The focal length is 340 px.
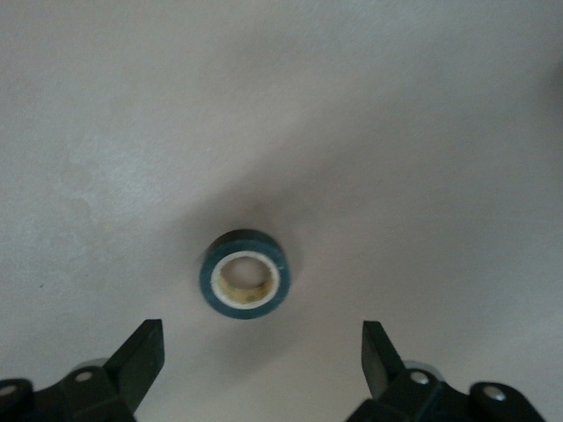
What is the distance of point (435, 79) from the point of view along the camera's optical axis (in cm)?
19.5

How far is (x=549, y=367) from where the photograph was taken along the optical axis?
0.26m

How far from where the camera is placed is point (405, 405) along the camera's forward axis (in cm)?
9.1

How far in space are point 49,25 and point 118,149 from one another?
0.07 m

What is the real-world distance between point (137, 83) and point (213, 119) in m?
0.04

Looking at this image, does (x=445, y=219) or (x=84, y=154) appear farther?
(x=445, y=219)

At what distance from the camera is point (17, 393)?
0.10m

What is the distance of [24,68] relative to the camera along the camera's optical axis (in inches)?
6.83

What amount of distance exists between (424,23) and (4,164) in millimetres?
243

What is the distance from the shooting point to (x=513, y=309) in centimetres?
24.4

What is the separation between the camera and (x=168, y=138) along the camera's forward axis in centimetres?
19.0

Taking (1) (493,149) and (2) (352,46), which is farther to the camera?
(1) (493,149)

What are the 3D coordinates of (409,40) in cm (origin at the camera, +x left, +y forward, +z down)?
(-6.9, 18.8, -9.7)

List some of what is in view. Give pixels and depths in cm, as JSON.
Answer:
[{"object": "tape roll", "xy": [244, 286], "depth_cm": 21.9}]

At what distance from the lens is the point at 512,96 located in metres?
0.20

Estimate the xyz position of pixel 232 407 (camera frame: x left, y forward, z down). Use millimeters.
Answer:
(37, 244, 139)

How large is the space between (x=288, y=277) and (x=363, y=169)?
79 mm
